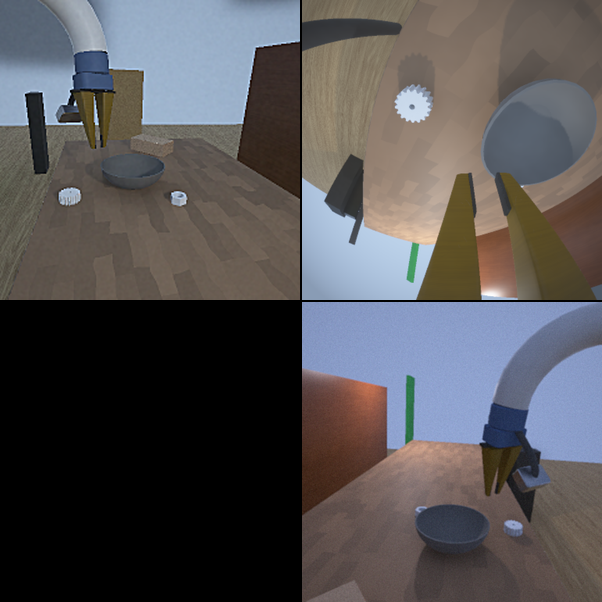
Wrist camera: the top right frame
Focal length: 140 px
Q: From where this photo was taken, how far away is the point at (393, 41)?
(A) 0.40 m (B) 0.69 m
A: B
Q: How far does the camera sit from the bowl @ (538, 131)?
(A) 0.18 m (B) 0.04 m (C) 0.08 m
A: A
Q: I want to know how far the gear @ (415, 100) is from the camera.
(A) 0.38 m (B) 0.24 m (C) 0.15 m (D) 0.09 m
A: C
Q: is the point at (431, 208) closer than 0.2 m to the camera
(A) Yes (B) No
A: B
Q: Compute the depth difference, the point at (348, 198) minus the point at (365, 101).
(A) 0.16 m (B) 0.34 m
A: B
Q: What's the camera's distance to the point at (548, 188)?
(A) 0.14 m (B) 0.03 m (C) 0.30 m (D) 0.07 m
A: C
